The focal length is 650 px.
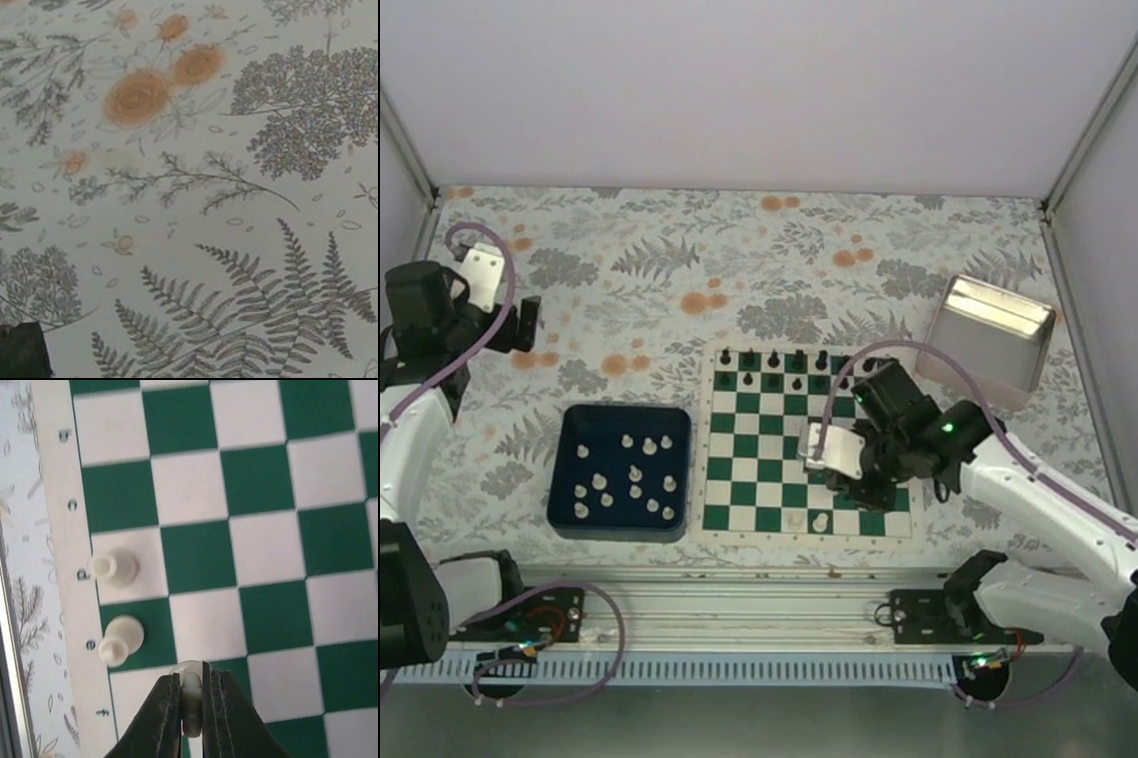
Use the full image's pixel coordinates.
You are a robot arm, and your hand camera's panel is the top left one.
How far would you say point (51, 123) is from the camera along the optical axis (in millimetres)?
414

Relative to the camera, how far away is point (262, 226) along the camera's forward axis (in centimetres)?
33.1

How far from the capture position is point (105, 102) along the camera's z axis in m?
0.407

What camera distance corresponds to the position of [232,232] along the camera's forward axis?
0.335 m

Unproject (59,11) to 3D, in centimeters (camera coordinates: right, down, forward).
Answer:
(-8.6, -12.2, 46.3)

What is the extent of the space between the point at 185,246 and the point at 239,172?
4.8 centimetres

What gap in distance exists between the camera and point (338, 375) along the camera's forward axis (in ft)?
0.927

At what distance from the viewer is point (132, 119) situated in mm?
394

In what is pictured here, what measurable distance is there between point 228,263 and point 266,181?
4.7 cm

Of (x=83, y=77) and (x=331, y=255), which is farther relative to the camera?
(x=83, y=77)

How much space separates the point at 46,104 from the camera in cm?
42.3

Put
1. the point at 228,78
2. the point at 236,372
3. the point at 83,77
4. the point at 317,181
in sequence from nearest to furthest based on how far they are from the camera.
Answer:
the point at 236,372
the point at 317,181
the point at 228,78
the point at 83,77

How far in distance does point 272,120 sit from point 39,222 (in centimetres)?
13.7

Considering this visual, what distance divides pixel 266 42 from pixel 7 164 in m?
0.166

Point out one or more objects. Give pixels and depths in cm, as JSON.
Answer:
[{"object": "floral cloth", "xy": [344, 343], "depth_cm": 28.8}]

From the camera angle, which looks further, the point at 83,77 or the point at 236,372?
the point at 83,77

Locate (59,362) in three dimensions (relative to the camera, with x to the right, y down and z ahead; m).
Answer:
(-0.058, 0.081, 0.336)

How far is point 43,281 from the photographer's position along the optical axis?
361 mm
